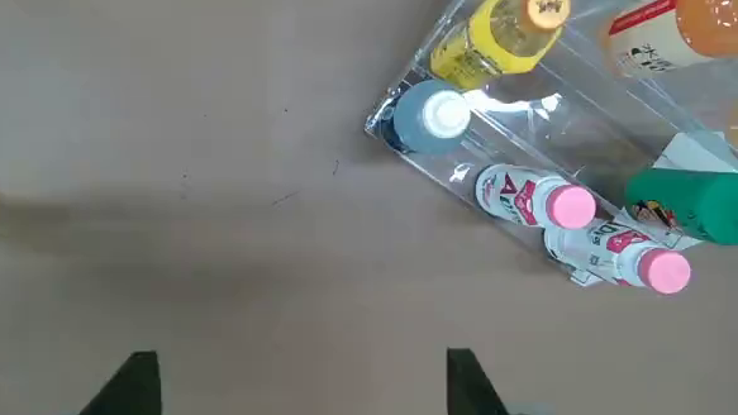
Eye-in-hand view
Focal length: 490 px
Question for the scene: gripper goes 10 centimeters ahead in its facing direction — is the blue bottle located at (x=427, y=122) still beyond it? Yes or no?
Yes.
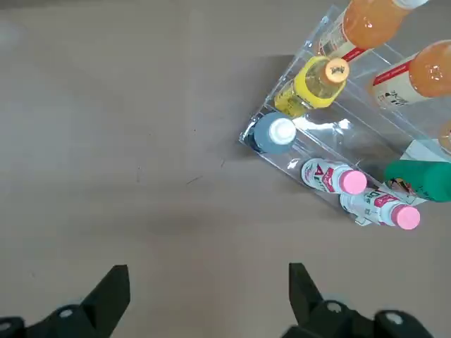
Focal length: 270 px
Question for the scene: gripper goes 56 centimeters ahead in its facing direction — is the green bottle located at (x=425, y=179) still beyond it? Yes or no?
No.
